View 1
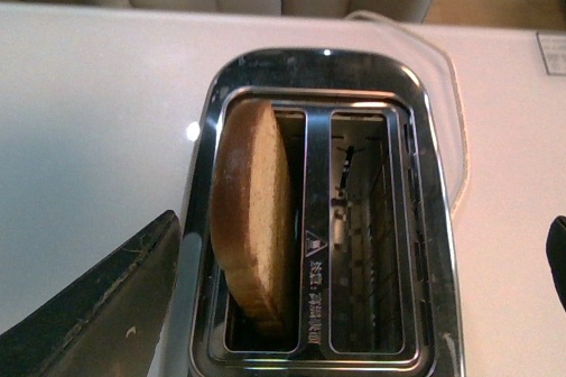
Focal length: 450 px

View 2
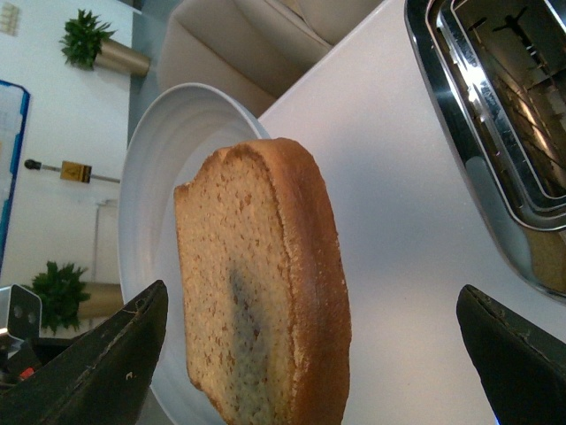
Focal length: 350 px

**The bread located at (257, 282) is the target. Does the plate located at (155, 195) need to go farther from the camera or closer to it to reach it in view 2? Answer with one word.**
Closer

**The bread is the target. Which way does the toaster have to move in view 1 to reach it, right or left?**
Left

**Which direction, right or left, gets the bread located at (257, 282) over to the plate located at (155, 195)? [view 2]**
Left

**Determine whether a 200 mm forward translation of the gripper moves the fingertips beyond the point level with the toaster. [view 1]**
Yes

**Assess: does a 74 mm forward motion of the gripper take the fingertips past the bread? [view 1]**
No

